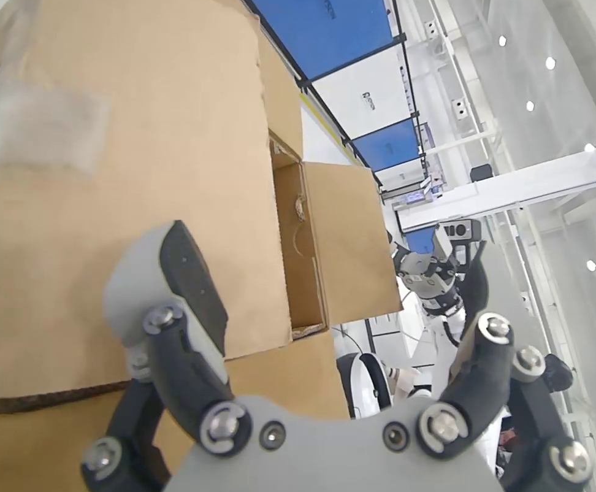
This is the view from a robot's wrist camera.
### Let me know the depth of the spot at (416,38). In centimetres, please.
about 497.1 cm

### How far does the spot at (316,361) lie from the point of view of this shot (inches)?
about 12.3 in

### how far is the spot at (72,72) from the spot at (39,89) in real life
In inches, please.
about 0.8 in

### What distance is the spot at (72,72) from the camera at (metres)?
about 0.149 m

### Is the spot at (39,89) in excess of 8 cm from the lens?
yes

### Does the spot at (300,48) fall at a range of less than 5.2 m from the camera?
yes

